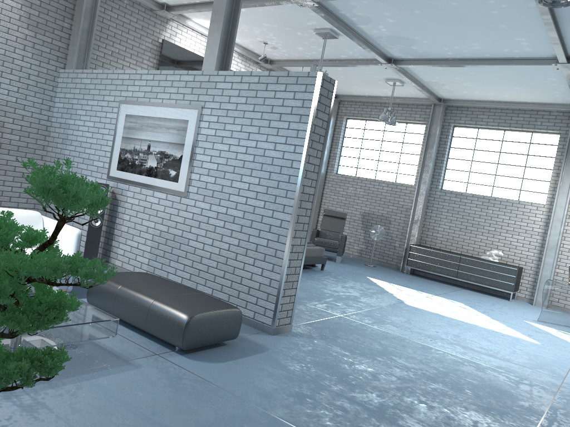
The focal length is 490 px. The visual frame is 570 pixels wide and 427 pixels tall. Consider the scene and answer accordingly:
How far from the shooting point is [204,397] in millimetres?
3104

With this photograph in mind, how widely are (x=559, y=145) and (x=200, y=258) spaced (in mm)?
8081

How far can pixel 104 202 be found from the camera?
1.37 m

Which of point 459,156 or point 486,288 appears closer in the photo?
point 486,288

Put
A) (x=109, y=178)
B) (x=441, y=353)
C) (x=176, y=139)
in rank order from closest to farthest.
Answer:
(x=441, y=353) → (x=176, y=139) → (x=109, y=178)

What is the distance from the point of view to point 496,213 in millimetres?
10465

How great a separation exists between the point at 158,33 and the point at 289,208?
5.27 m

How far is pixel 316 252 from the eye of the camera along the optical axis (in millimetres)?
9008

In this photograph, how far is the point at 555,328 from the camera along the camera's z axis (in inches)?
302

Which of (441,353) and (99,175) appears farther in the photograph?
(99,175)

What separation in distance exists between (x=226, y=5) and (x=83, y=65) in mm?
2955

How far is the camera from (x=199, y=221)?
17.4 feet

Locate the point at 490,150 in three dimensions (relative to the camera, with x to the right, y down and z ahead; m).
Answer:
(4.48, -1.37, 10.79)

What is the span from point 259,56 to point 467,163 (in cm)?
517

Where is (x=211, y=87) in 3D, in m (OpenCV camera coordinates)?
(-0.79, -1.36, 5.34)

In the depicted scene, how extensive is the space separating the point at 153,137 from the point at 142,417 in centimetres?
378

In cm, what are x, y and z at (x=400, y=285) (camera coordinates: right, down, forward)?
(215, 134, 920)

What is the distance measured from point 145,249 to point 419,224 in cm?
711

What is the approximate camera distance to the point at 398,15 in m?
6.76

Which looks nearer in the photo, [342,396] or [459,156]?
[342,396]

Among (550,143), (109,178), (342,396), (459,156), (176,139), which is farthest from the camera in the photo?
(459,156)

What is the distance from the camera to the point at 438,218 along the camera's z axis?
1116 centimetres

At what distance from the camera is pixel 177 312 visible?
3751 millimetres
